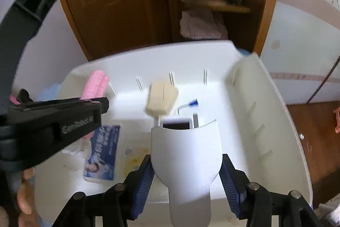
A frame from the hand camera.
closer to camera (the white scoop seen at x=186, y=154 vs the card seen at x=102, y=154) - The white scoop
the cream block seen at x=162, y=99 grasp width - 4.0 centimeters
